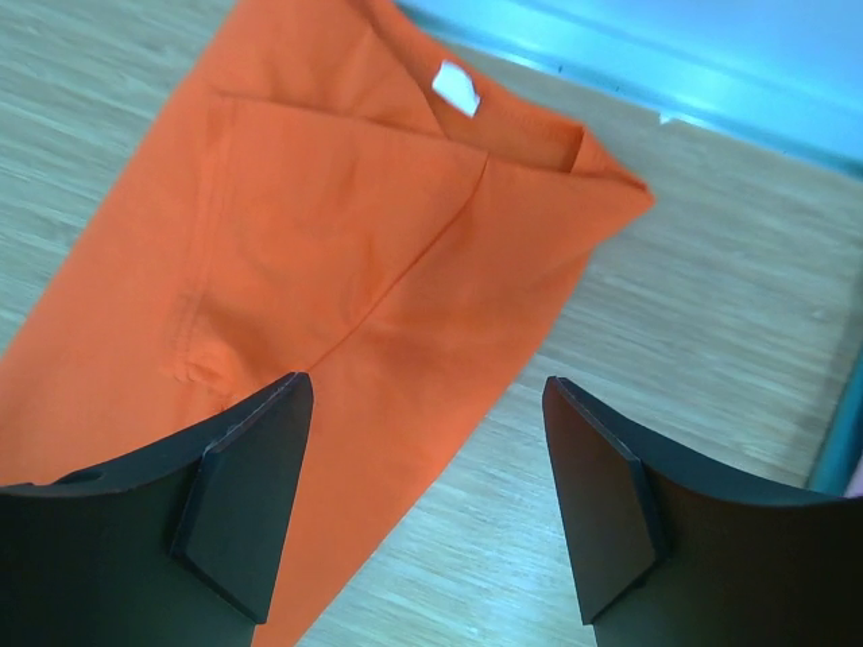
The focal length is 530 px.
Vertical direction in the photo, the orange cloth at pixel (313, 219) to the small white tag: up.
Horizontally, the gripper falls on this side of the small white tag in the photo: left
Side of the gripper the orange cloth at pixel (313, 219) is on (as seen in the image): left
